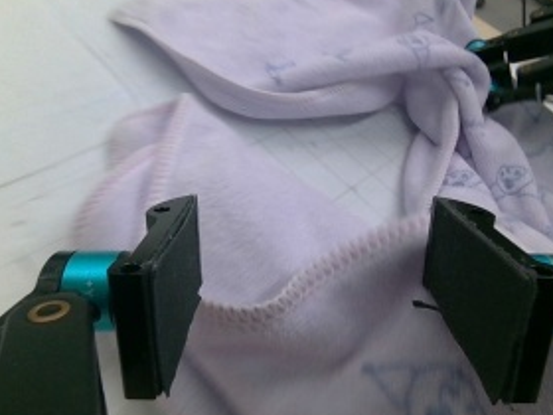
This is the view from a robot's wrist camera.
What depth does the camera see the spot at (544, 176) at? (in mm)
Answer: About 249 mm.
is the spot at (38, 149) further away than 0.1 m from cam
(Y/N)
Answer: Y.
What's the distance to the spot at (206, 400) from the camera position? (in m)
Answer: About 0.109 m.
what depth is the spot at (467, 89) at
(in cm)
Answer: About 22.6 cm.
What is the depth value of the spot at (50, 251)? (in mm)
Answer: About 149 mm.
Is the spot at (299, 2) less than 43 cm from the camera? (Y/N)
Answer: Y.
